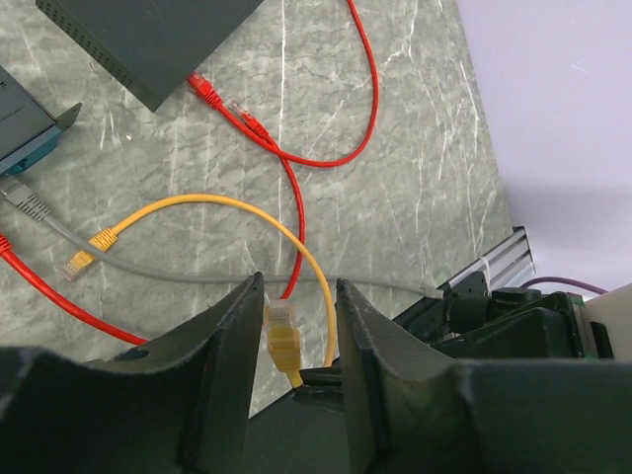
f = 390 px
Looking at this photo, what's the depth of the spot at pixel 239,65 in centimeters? I'd say 36.5 cm.
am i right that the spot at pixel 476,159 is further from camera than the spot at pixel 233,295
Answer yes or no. Yes
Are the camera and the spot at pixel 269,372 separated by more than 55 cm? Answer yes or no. No
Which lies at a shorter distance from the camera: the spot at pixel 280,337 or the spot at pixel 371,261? The spot at pixel 280,337.
